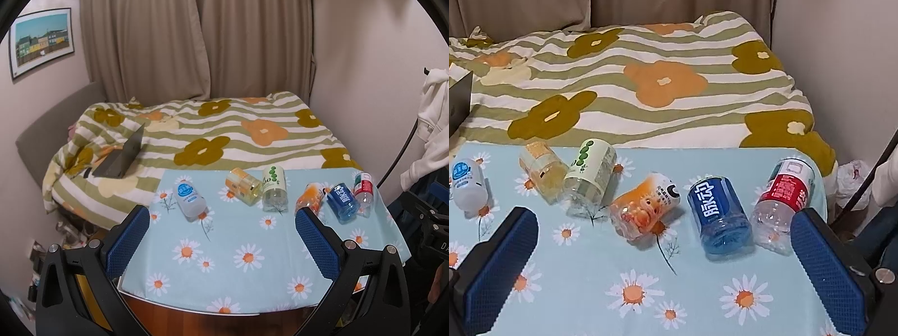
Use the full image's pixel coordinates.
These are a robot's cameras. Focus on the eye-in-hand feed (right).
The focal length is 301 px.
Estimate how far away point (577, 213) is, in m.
0.423
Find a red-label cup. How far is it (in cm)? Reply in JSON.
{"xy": [780, 206], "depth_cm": 34.6}
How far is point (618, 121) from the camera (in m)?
0.855
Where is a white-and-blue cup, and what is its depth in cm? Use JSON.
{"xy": [469, 184], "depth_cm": 39.2}
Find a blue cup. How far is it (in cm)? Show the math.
Location: (717, 216)
Edges: (696, 225), (743, 210)
Span in the image = √((743 - 696)² + (225 - 210)²) = 49 px
Actual span ≈ 5.9 cm
Distance from the camera = focal length × actual span / span in the image = 301 × 5.9 / 49 = 36.2 cm
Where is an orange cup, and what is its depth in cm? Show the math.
Location: (645, 206)
Edges: (632, 188), (657, 222)
Span in the image = √((657 - 632)² + (222 - 188)²) = 42 px
Actual span ≈ 5.5 cm
Distance from the camera = focal length × actual span / span in the image = 301 × 5.5 / 42 = 39.4 cm
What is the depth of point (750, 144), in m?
0.642
